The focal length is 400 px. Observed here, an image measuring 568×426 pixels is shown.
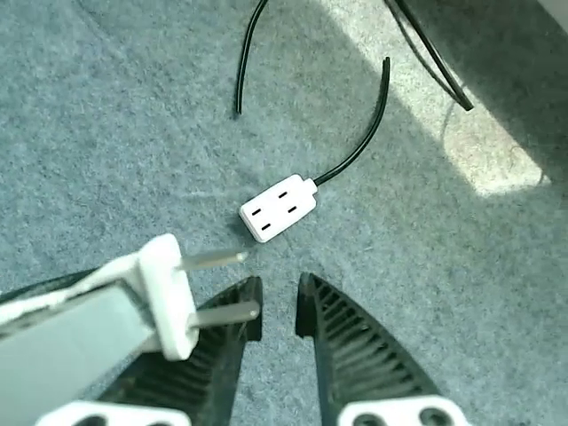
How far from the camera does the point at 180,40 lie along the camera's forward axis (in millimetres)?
307

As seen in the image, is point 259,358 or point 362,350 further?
point 259,358

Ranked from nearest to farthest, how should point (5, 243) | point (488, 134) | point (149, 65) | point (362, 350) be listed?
point (362, 350) → point (5, 243) → point (149, 65) → point (488, 134)

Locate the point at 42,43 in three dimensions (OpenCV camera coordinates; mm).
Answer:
(-184, -125, 292)

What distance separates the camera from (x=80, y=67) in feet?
0.962

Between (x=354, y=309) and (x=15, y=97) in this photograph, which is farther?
(x=15, y=97)

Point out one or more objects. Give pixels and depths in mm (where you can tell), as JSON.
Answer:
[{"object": "plug", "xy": [168, 293]}, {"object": "outlet socket", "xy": [278, 209], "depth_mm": 278}]

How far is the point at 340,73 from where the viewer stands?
1.055 ft

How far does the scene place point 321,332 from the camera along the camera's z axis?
102mm

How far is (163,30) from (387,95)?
0.181m

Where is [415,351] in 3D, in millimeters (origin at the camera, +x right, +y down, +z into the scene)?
(90, 102, 299)

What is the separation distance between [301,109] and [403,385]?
25.8cm

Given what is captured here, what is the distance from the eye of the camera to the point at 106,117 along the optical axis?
291 mm

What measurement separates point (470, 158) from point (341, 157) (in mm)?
108

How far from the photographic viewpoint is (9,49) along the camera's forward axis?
0.288m

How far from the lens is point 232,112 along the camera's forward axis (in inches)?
11.99

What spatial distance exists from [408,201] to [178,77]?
0.200 m

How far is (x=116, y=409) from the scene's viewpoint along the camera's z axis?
7.3 cm
